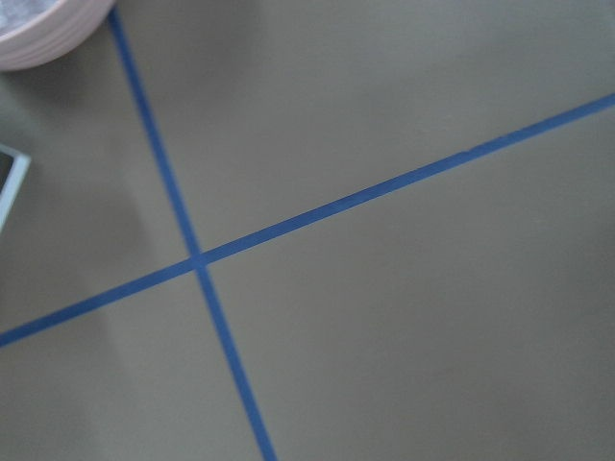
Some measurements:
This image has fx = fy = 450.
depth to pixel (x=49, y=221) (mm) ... 320
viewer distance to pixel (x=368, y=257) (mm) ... 345
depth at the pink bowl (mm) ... 313
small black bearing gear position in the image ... Not in the image.
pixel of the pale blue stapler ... Not in this picture.
